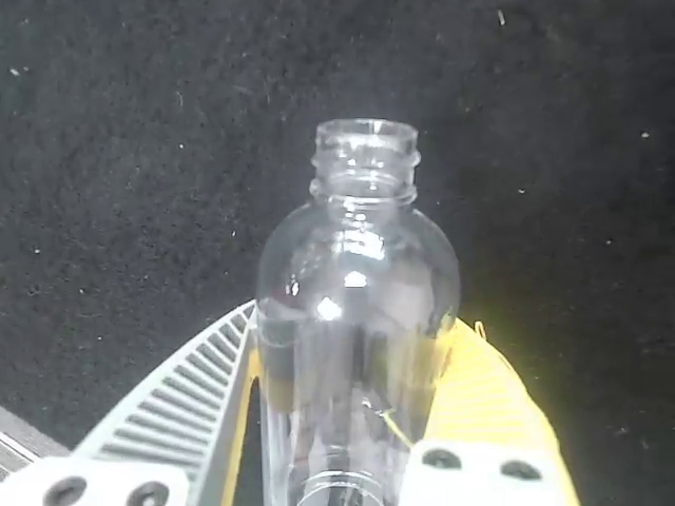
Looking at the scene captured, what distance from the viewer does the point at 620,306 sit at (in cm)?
12.7

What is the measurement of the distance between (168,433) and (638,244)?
118 mm

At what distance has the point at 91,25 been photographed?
0.12m

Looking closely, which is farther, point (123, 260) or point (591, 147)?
point (123, 260)

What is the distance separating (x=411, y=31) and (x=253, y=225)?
0.06 m

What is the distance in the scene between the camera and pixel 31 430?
0.17m

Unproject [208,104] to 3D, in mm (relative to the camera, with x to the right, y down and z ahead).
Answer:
(-31, -37, 126)

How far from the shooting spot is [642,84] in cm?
11.0

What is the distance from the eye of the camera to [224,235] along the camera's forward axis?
0.14 metres

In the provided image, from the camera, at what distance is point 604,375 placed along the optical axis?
133 mm

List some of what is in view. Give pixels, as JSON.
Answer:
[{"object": "uncapped bottle", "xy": [359, 254]}]

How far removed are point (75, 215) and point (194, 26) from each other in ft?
0.21

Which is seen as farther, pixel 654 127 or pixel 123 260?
pixel 123 260

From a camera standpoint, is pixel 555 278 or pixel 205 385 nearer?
pixel 205 385

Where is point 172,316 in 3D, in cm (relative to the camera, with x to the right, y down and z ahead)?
(-4.7, 2.2, 14.8)

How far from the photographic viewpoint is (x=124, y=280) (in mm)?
146

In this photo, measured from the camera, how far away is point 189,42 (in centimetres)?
12.2
